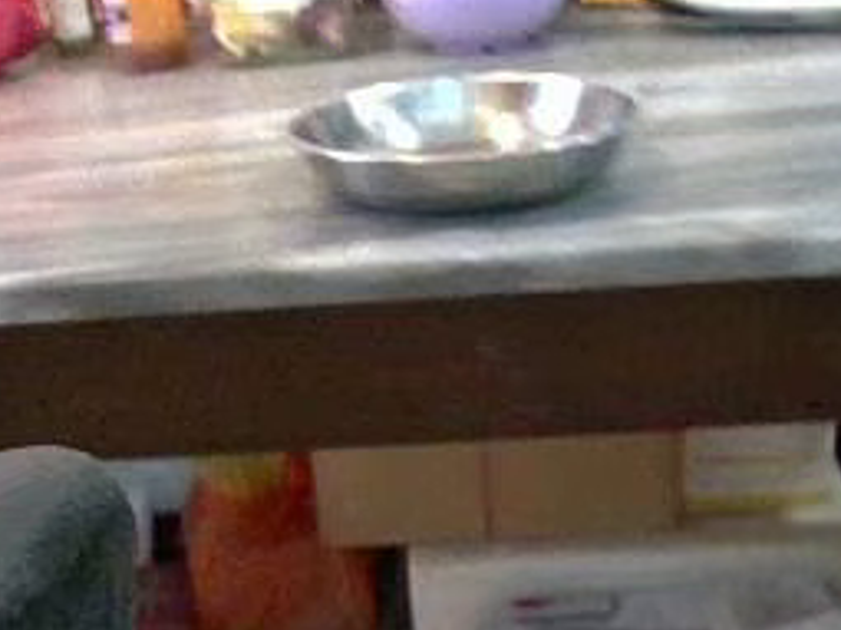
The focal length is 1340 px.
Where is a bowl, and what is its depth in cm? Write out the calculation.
Location: (499, 163)
Edges: (306, 156), (625, 131)
Apparent size = √((625 - 306)² + (156 - 131)²) = 320 px
Real size ≈ 13.1 cm
Distance from the camera = focal length · real size / apparent size = 1340 · 13.1 / 320 = 54.9 cm
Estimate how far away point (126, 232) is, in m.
0.57
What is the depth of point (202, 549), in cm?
118.2
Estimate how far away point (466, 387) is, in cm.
56.4
